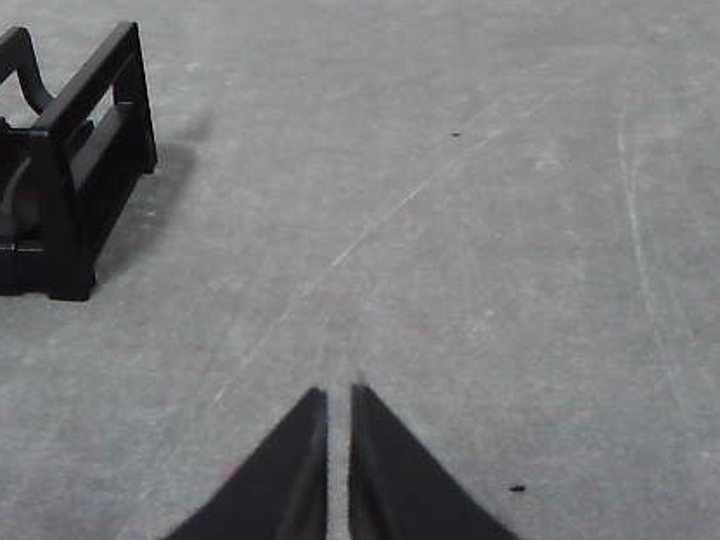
[request] The surface at 42,298 closer than 20 cm to the lens?
[reply] No.
[request] How far is the surface at 179,192 from where the picture was taken? [cm] Just the number.
[reply] 39.1
[request] Distance between the surface at 191,307 and the surface at 199,272 please
[cm] Just the number.
[reply] 2.3
[request] Q: distance between the surface at 179,192 and the surface at 42,298? [cm] Just the number.
[reply] 9.4
[request] what is distance of the surface at 206,381 to the camera
[cm] Just the number.
[reply] 28.8
